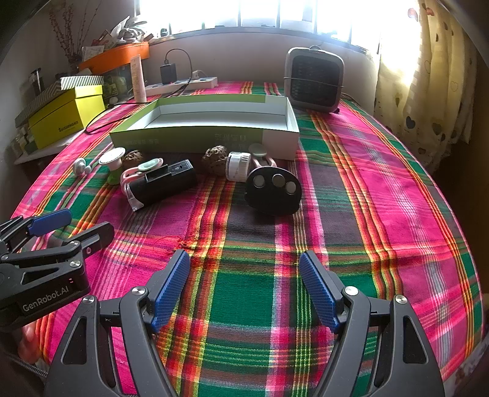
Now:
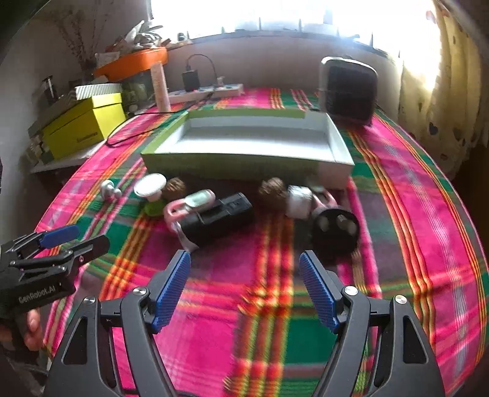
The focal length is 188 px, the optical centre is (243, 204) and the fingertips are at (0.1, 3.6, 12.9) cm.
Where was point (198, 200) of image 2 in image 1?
[148, 165]
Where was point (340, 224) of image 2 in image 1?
[276, 182]
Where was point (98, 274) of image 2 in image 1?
[62, 237]
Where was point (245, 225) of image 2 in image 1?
[188, 187]
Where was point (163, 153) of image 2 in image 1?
[128, 130]
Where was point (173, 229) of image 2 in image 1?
[124, 190]
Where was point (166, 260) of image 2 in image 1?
[117, 218]
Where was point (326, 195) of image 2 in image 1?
[267, 159]
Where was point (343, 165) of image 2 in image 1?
[288, 132]
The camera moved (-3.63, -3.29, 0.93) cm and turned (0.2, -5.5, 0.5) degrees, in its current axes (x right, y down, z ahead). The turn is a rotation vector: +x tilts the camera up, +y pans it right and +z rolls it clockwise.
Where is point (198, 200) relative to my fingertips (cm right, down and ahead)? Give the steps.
In image 1: (148, 165)
Lens distortion: too large to triangulate
Depth by eye ≈ 16.1 cm
Right of the camera = (x - centre x) · depth / focal length = (198 - 243) · 16.1 / 188 = -3.9 cm
Down from the camera = (y - centre y) · depth / focal length = (200 - 204) · 16.1 / 188 = -0.3 cm
Offset = (right, down, depth) - fingertips = (-3.9, -0.3, 16.1) - (0.1, 3.6, 12.9) = (-4.0, -3.9, 3.2) cm
Between the fingers? no
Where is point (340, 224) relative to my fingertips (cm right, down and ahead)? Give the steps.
In image 1: (276, 182)
Lens distortion: too large to triangulate
Depth by eye ≈ 13.0 cm
Right of the camera ≈ 7.5 cm
Down from the camera ≈ 1.5 cm
Offset = (right, down, depth) - fingertips = (7.5, 1.5, 13.0) - (0.1, 3.6, 12.9) = (7.4, -2.1, 0.1) cm
Between the fingers? no
